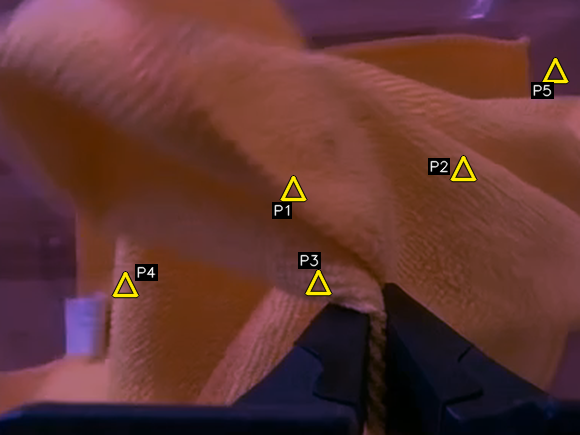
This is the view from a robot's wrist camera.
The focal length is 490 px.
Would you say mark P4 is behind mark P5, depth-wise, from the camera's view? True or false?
False.
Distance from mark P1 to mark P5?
13.5 cm.
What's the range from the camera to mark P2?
12.3 cm.
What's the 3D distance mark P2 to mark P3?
5.3 cm.
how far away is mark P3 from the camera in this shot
9.7 cm.
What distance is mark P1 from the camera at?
10.3 cm.
